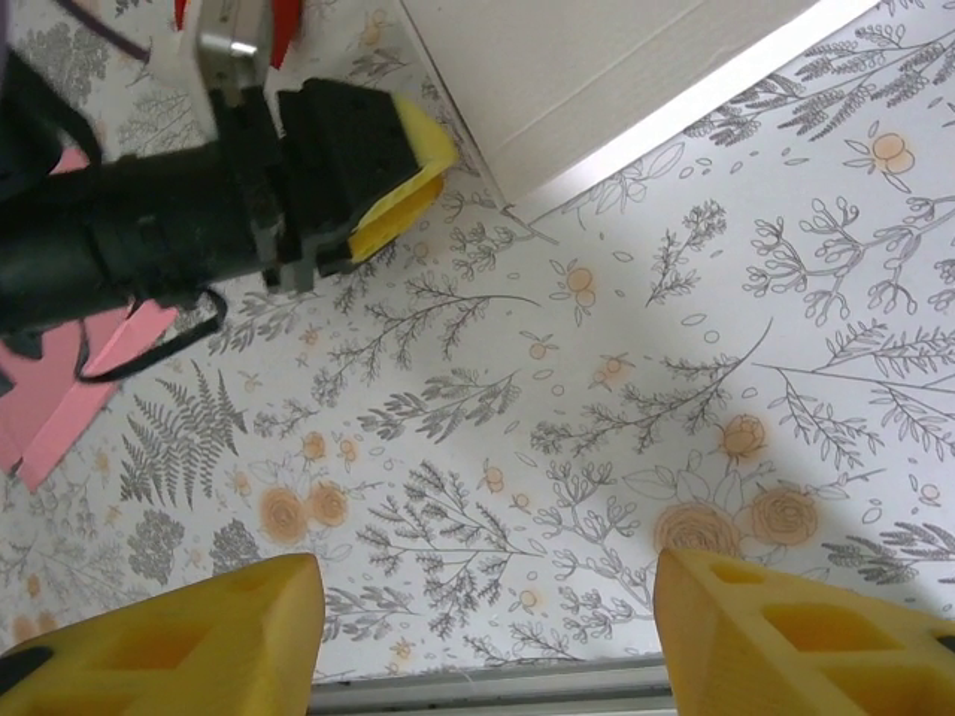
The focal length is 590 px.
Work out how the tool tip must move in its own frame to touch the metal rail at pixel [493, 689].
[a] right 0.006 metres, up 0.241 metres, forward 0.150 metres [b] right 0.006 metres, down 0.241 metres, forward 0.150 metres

b

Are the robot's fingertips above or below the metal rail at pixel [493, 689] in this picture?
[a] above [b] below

a

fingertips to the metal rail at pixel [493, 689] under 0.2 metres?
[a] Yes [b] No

b

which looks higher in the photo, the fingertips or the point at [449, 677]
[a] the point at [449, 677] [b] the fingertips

b

